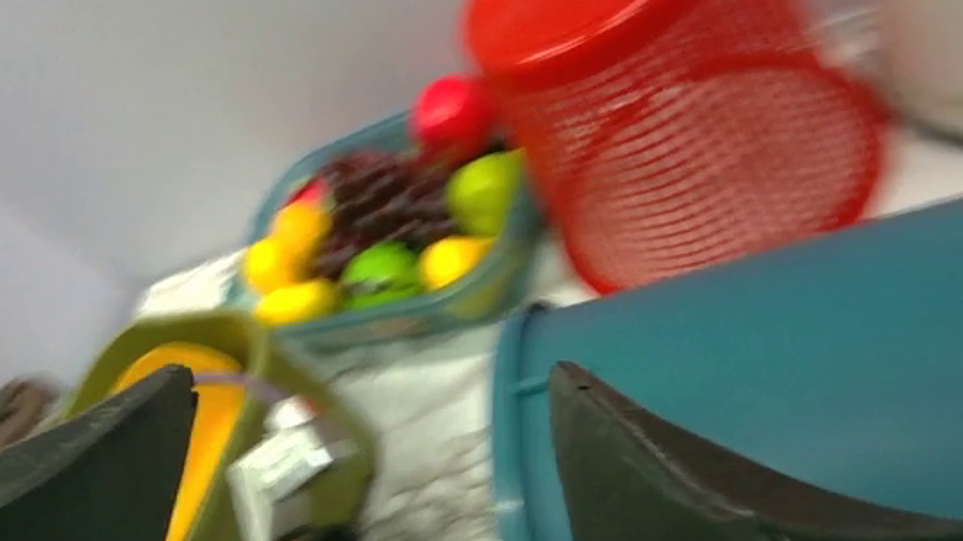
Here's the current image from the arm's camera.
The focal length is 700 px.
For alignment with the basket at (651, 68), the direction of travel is right.
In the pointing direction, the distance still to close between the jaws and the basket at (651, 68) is 0.251 metres.
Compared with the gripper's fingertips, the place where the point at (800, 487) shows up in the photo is lower.
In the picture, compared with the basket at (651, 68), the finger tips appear lower.
